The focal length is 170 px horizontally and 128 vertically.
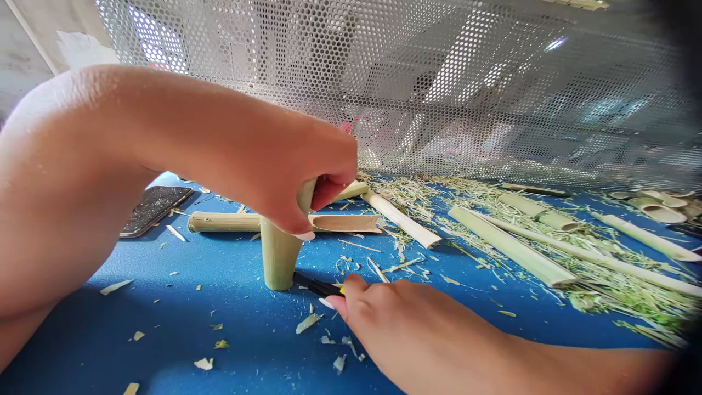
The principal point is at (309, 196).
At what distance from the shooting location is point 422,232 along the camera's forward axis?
10.56 inches

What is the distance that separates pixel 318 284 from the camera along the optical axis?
16.2cm

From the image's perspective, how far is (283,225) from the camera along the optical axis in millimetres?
93

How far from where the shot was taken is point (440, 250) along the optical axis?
0.272 m

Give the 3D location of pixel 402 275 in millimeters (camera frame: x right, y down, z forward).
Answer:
(116, 130, 217)

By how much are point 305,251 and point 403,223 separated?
180 millimetres

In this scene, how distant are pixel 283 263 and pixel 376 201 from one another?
270mm

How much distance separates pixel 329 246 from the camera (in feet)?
0.827

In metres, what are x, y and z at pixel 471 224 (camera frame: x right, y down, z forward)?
(0.312, 0.070, 0.334)

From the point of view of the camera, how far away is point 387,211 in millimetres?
331

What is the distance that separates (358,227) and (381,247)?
0.169 ft

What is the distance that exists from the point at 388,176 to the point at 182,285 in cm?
60.5

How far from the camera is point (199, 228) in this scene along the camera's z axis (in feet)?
0.762

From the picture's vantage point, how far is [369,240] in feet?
0.893

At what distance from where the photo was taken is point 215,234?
250mm

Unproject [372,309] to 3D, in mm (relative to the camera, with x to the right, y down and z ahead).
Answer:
(40, 95, 111)
